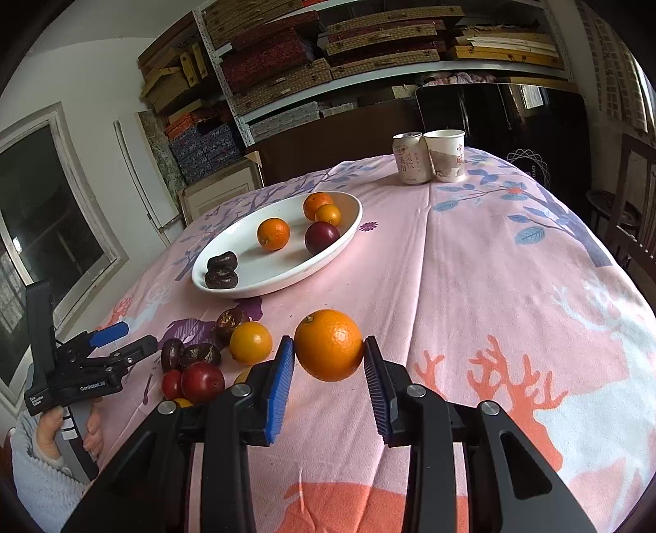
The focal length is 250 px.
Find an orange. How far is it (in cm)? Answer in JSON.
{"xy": [329, 345], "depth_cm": 11.0}
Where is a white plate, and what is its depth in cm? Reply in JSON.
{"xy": [229, 242], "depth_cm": 40.4}
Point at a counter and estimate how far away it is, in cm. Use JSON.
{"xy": [471, 287], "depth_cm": 19.1}
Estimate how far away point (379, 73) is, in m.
0.863
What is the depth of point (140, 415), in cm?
18.4
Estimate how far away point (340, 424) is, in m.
0.142
